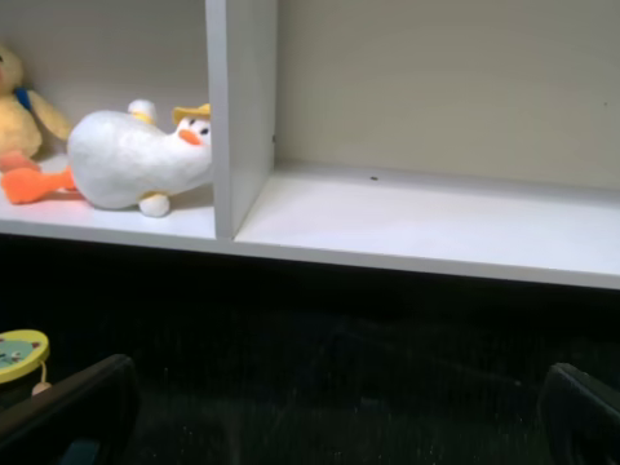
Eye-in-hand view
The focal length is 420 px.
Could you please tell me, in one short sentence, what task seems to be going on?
A gripper seems to be working near a shelf, perhaps to pick up or put away toys.
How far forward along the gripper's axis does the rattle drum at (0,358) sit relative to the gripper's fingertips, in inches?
5.5
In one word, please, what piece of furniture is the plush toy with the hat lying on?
Shelf
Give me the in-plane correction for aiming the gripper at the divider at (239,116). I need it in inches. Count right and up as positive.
-3.1, 0.2
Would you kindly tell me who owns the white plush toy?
I can't tell from the photo.
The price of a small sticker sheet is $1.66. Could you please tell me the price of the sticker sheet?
It is $1.66.
